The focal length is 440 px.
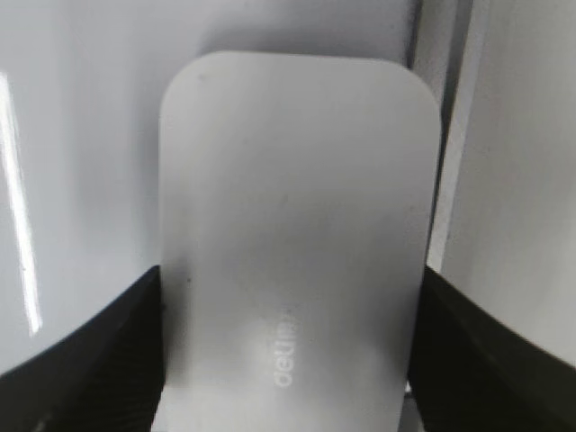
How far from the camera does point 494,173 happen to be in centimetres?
13.3

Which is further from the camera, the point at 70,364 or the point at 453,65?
the point at 453,65

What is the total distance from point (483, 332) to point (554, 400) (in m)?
0.022

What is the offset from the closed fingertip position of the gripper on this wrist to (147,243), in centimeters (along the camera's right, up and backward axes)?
(-4.4, 1.1, -2.0)

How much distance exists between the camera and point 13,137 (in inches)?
5.21

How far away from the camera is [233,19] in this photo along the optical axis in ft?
0.392

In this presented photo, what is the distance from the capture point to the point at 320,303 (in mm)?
101

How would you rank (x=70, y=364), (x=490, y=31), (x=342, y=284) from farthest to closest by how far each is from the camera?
(x=490, y=31) → (x=342, y=284) → (x=70, y=364)

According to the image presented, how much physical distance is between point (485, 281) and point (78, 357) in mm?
120

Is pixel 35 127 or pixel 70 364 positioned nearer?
pixel 70 364

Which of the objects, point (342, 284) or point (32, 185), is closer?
point (342, 284)

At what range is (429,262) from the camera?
0.133 m

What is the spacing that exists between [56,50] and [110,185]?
4.0 centimetres

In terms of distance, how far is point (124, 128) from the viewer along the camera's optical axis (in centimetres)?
13.0

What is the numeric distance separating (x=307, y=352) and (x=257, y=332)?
1.3cm

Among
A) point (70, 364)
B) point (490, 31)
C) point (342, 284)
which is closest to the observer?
point (70, 364)

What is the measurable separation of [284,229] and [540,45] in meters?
0.088

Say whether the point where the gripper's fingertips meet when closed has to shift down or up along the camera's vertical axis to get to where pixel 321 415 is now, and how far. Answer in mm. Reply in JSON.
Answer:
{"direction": "down", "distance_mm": 27}

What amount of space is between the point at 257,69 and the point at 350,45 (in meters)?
0.040

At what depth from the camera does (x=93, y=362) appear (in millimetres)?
74

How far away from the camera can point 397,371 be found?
106mm

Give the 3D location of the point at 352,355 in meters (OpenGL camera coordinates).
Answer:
(0.015, -0.037, -0.104)

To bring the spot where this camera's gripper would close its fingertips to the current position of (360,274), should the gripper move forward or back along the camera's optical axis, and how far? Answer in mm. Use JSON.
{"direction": "back", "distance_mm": 22}

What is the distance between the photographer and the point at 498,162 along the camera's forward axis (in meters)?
0.132

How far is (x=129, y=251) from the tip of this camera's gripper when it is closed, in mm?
56

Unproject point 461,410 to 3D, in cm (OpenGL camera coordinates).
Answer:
(3.1, -3.9, -8.2)

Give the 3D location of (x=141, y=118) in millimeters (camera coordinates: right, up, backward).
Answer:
(-43, 24, -129)
